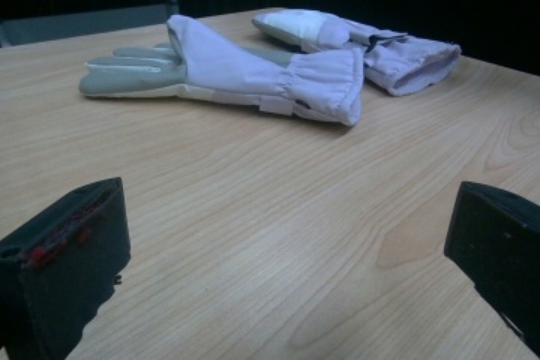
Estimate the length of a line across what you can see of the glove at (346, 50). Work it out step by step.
Real span: about 22.6 cm
Opposite edges: (259, 29), (446, 75)
Apparent span = sqrt((446 - 259)^2 + (75 - 29)^2) = 193 px
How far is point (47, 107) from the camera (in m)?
0.27
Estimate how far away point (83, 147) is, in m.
0.23
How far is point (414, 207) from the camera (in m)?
0.19
